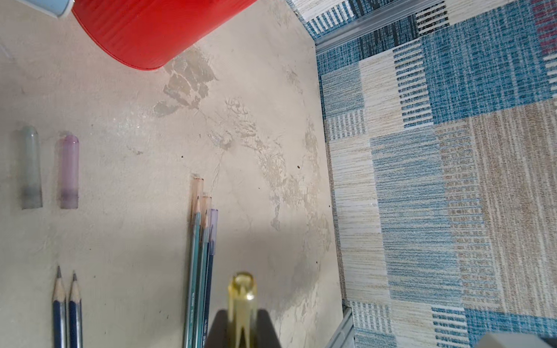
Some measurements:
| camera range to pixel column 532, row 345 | 107 mm |
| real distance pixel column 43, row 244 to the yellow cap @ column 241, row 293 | 151 mm |
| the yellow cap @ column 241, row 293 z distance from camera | 76 mm |
